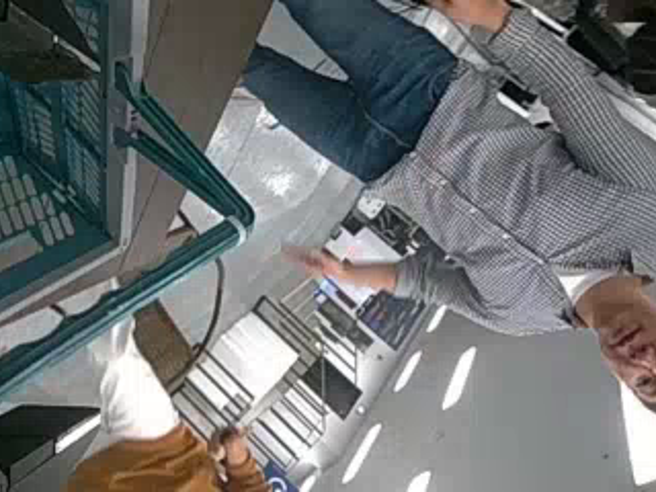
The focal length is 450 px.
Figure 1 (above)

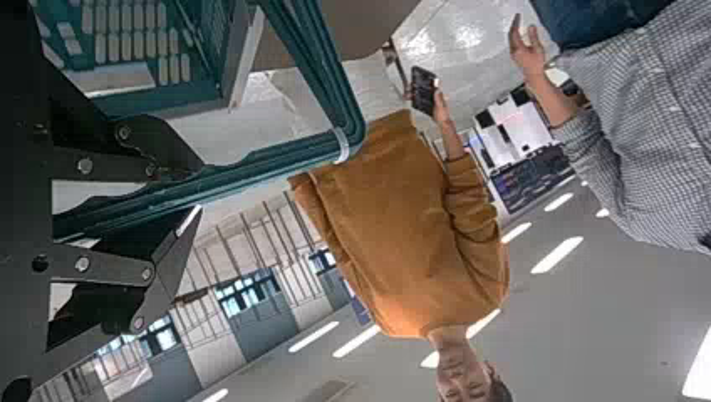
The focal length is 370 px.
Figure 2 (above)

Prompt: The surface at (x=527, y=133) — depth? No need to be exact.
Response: 239 inches

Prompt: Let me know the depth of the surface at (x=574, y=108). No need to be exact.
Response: 38 inches

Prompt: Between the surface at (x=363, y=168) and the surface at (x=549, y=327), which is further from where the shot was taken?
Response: the surface at (x=549, y=327)

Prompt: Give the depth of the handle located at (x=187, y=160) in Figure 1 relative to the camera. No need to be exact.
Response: 10 inches

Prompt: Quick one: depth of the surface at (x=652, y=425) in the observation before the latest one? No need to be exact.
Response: 92 inches

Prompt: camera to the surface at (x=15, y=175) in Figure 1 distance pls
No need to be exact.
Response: 15 inches

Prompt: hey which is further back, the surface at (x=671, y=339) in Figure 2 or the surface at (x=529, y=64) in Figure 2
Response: the surface at (x=671, y=339) in Figure 2

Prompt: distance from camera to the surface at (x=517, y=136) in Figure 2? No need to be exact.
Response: 242 inches

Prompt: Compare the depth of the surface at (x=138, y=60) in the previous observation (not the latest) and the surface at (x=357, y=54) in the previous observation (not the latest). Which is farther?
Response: the surface at (x=357, y=54) in the previous observation (not the latest)

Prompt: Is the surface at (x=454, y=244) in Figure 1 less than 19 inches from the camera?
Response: no

